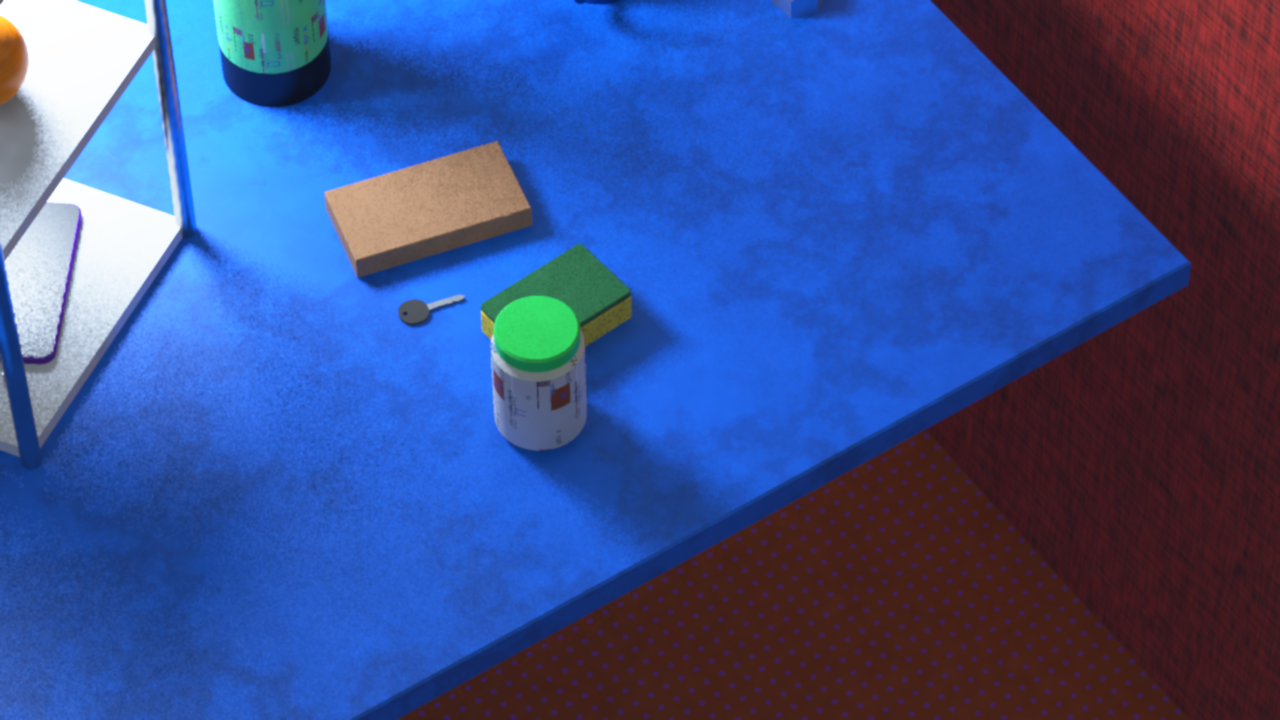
> Range to the key at column 422, row 309?
A: 12.98 m
B: 6.60 m
C: 1.71 m
D: 3.36 m
D: 3.36 m
> How far does the camera sit from the jar at column 538, row 373?
A: 7.04 m
B: 3.20 m
C: 4.75 m
D: 2.16 m
B: 3.20 m
> Estimate the distance that separates the jar at column 538, row 373 and the box at column 427, row 209.
A: 0.50 m
B: 0.25 m
C: 1.01 m
D: 2.03 m
B: 0.25 m
> Is the gap between the camera and the box at column 427, row 209 smaller than 5 m?
A: Yes
B: No
A: Yes
> which one is more distant pixel column 151, row 393 or pixel column 1263, row 548
A: pixel column 1263, row 548
B: pixel column 151, row 393
A: pixel column 1263, row 548
> Does pixel column 486, row 213 fall at a range of less than 8.2 m from the camera?
A: Yes
B: No
A: Yes
